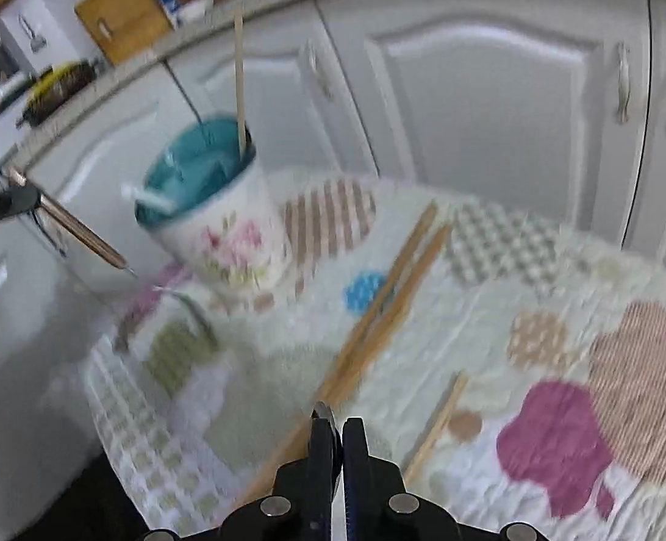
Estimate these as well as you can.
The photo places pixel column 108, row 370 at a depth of 34.9 centimetres.
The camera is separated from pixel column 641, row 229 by 41.1 centimetres.
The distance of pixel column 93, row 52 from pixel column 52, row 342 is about 88.1 centimetres.
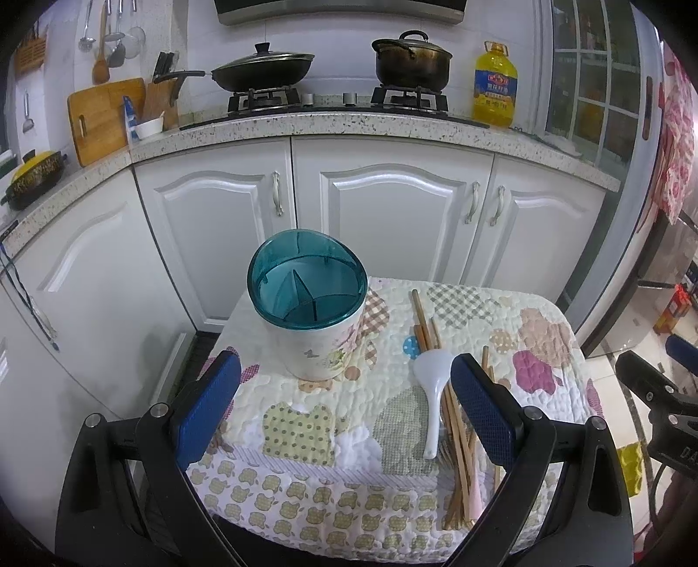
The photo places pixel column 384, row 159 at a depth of 50.6 centimetres.
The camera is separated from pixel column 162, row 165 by 49.7 centimetres.
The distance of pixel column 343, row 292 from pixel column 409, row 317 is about 14.4 centimetres.
